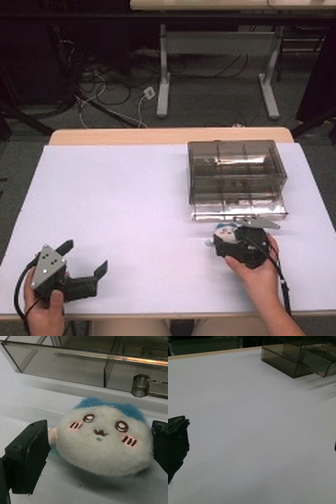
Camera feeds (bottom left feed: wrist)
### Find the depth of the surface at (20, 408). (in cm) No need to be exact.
15 cm

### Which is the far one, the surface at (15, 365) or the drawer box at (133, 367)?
the surface at (15, 365)

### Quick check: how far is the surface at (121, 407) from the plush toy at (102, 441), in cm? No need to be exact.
2 cm

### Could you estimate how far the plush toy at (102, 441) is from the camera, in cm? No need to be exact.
9 cm

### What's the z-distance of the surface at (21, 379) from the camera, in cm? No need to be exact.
17 cm

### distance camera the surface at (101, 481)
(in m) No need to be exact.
0.11 m

